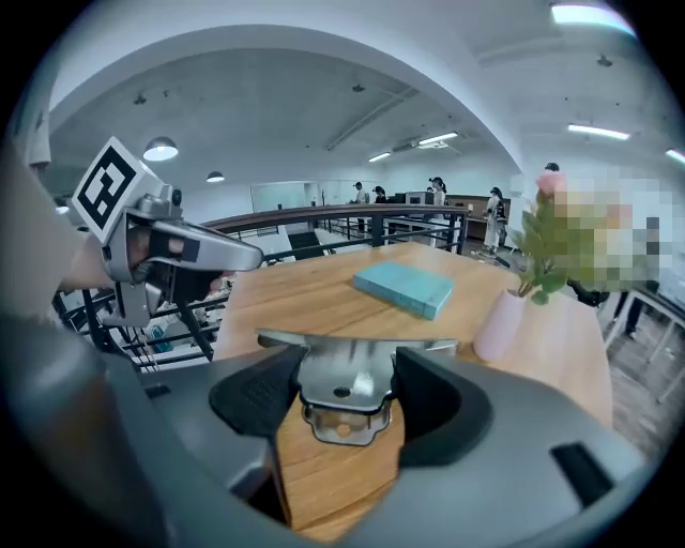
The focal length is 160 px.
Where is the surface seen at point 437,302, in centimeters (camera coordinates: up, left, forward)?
(-7.3, -19.5, 31.9)

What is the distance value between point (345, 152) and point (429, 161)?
9.930 feet

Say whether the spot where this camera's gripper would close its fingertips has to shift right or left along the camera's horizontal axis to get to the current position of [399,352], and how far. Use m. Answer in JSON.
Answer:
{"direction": "right", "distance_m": 0.036}

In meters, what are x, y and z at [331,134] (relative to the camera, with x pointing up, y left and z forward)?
(4.097, 0.492, 4.046)

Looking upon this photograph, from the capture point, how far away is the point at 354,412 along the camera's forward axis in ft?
0.221

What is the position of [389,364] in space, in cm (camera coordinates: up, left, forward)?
(-6.1, -2.7, 9.2)

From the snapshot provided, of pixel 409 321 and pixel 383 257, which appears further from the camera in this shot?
pixel 383 257

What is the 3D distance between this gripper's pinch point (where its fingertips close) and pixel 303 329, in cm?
23.2

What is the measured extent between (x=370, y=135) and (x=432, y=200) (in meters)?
3.397

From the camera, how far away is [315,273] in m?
0.572

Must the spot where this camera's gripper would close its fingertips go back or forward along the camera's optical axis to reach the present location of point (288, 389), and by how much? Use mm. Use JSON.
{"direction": "back", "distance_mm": 34}

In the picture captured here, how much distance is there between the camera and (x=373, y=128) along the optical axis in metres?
3.745

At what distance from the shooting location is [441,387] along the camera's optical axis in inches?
1.89

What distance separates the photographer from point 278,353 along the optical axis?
7.0 cm

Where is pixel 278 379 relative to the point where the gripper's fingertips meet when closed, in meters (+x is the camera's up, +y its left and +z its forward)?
(-0.001, 0.026, -0.041)

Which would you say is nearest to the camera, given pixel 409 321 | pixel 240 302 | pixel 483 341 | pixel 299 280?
pixel 483 341

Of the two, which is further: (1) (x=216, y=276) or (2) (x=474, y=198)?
(2) (x=474, y=198)

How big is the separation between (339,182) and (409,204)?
505.3cm

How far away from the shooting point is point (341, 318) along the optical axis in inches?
13.47

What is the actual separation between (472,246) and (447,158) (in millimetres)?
2946

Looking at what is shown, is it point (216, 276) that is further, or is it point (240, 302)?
point (240, 302)

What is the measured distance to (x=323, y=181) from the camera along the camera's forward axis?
5.198 metres

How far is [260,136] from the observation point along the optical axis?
11.818 ft

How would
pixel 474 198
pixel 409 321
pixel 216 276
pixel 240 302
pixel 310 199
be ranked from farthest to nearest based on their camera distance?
pixel 310 199, pixel 474 198, pixel 240 302, pixel 409 321, pixel 216 276

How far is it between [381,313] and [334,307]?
112 mm

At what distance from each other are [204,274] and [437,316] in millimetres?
408

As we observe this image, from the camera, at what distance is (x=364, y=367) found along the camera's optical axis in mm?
89
